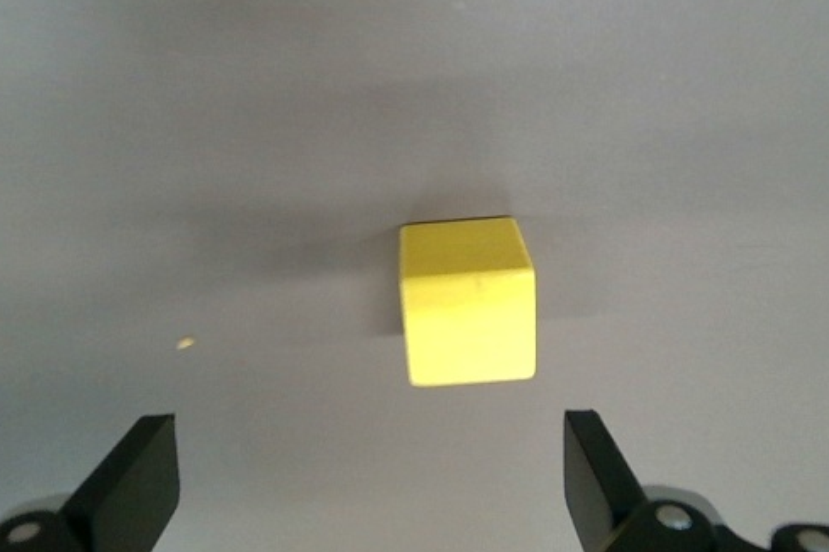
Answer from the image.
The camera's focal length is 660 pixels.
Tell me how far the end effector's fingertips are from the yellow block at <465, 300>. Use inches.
I'd put it at 3.6in.
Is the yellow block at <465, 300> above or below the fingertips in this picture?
In the picture, the yellow block at <465, 300> is above the fingertips.
